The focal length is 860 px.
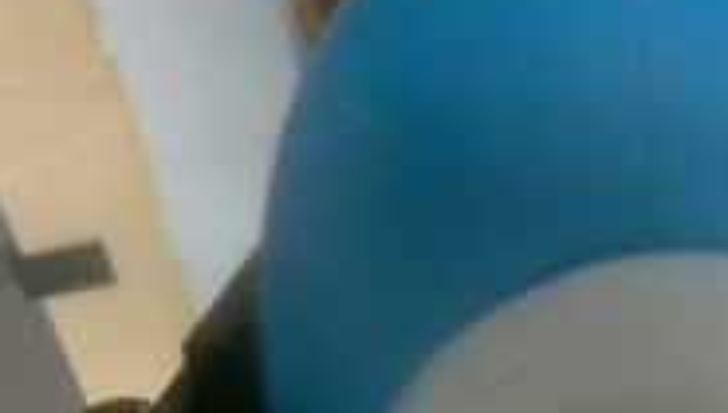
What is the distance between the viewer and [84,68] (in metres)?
0.38

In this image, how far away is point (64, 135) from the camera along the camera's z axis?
0.40 m

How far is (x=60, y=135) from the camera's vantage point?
396 millimetres

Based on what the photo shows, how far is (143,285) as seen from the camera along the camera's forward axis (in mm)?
412

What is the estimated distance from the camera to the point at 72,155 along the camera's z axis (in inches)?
15.67

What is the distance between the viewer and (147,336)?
42.0 centimetres

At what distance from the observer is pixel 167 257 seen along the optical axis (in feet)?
1.33

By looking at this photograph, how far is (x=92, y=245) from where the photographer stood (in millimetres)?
410
